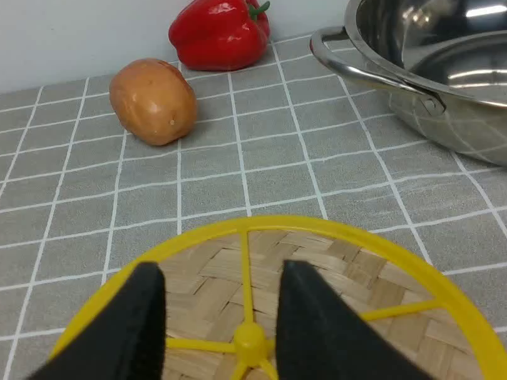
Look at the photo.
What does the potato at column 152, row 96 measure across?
~55 millimetres.
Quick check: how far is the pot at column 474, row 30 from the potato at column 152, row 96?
~268 millimetres.
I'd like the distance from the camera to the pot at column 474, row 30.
~457 millimetres.
